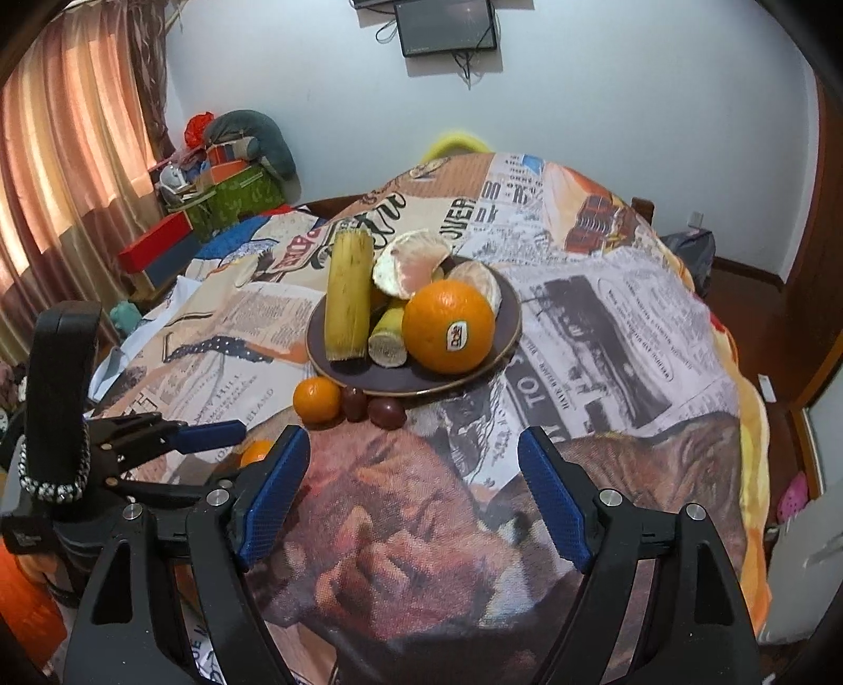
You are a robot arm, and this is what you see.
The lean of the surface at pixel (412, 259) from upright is 60 degrees.
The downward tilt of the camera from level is 42 degrees.
